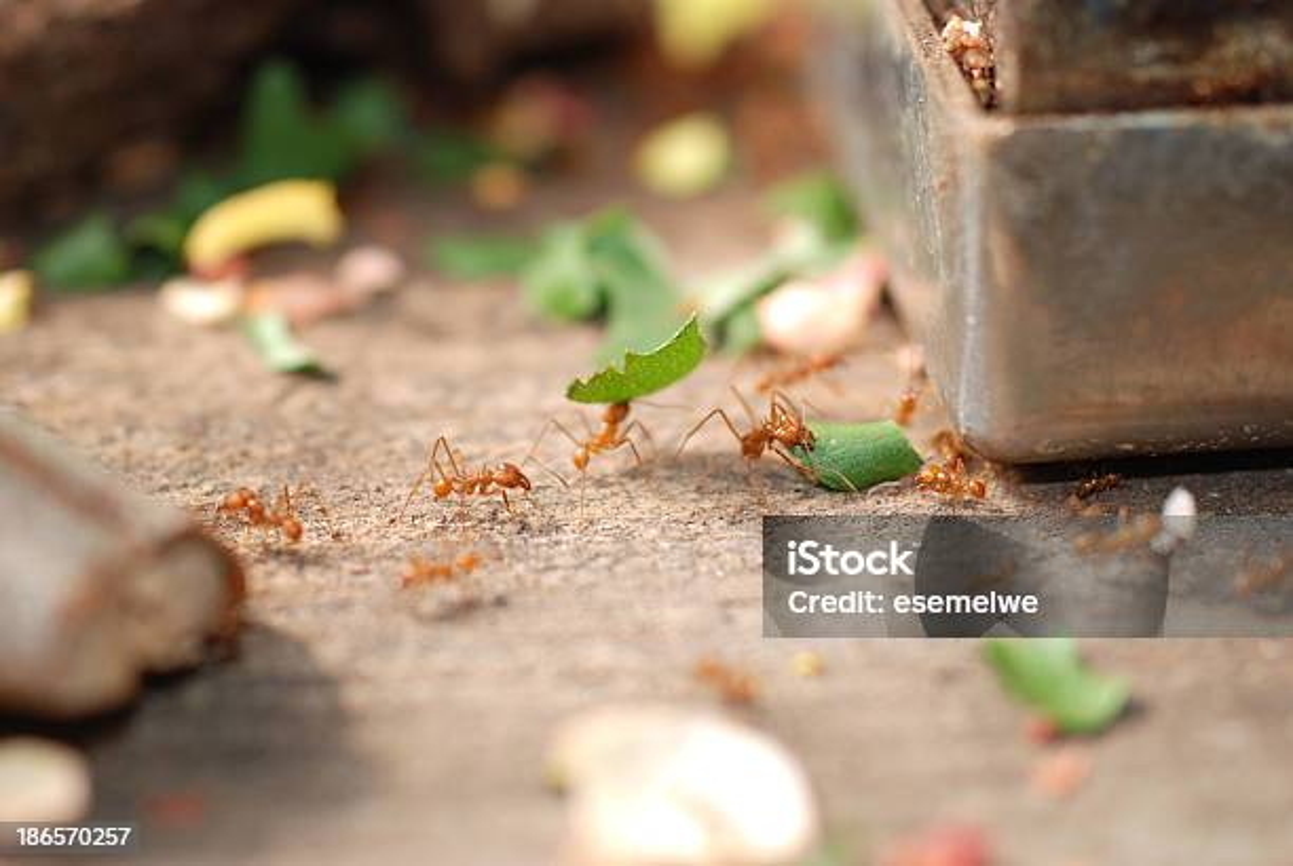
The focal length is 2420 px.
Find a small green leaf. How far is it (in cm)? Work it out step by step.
Position in the image: (765, 277)
Edge pixels: (702, 319), (850, 239)
Span in the image = sqrt((850 - 702)**2 + (319 - 239)**2) = 168 px
Real span ~ 1.7 cm
Distance = focal length * real span / span in the image = 2420 * 1.7 / 168 = 24.5 cm
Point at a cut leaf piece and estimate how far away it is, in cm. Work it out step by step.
Position in the image: (265, 222)
Edge pixels: (184, 246), (334, 201)
Span in the image = sqrt((334 - 184)**2 + (246 - 201)**2) = 157 px
Real span ~ 1.6 cm
Distance = focal length * real span / span in the image = 2420 * 1.6 / 157 = 24.7 cm
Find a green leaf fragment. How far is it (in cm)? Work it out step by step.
Position in the image: (605, 281)
Edge pixels: (541, 241), (677, 328)
Span in the image = sqrt((677 - 541)**2 + (328 - 241)**2) = 161 px
Real span ~ 1.6 cm
Distance = focal length * real span / span in the image = 2420 * 1.6 / 161 = 24.0 cm
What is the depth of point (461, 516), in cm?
20.2
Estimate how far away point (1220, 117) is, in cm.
18.6
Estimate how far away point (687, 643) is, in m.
0.19
